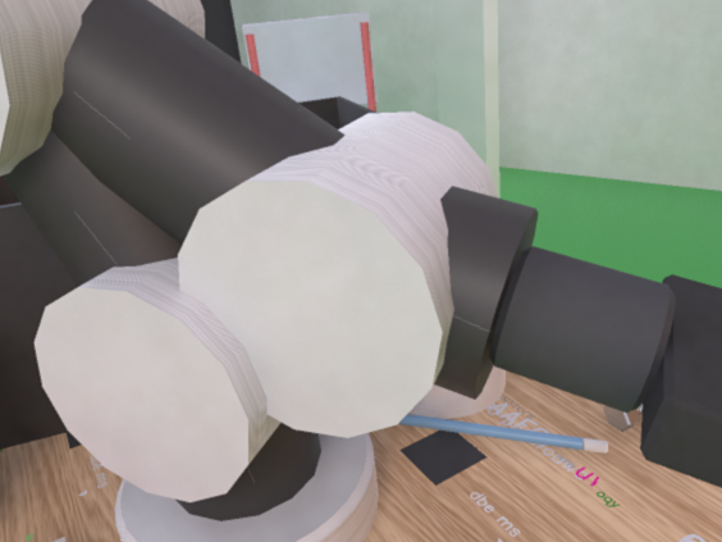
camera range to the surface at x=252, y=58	204 cm
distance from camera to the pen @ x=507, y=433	39 cm
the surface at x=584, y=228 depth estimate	235 cm
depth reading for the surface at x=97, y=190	25 cm
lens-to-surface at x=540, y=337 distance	23 cm
